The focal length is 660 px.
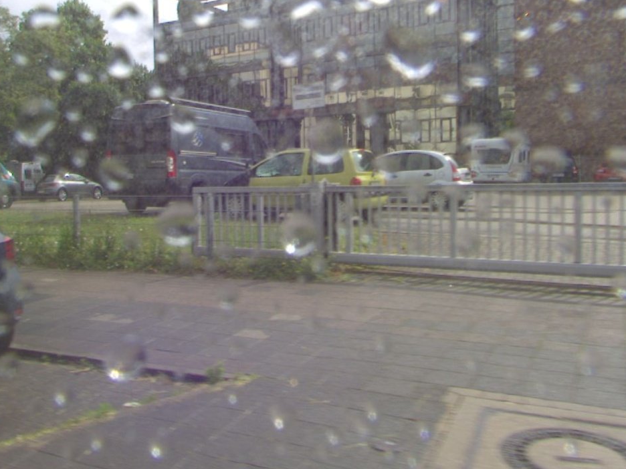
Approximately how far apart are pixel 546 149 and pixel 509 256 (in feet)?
116

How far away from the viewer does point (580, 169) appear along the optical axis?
37640 millimetres

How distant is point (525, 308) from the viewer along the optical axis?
6752mm

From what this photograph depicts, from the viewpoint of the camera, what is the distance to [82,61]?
1872 inches

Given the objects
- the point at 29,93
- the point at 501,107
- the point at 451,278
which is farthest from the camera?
the point at 501,107

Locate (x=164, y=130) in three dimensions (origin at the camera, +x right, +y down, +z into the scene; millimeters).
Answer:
(-3262, -2195, 14081)

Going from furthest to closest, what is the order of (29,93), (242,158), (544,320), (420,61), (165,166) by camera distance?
(420,61), (242,158), (165,166), (29,93), (544,320)

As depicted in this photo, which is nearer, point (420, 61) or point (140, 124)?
point (140, 124)

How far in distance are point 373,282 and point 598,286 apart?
2430 mm

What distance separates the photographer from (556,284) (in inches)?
314

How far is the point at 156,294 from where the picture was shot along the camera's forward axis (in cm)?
766

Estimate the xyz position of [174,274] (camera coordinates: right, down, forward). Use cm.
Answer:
(-194, 54, 903)

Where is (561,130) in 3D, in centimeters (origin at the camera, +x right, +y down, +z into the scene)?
(1486, -614, 4185)

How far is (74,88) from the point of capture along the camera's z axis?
44.9 meters

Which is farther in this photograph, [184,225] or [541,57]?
[541,57]

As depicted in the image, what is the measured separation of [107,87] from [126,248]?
123 ft

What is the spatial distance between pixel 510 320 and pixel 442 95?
131ft

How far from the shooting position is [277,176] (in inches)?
513

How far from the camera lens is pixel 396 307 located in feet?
22.5

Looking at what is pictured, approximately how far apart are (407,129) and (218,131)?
32963mm

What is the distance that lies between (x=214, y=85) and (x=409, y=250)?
45037 mm

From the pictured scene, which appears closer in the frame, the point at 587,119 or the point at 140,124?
the point at 140,124

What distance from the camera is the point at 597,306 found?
6.96m
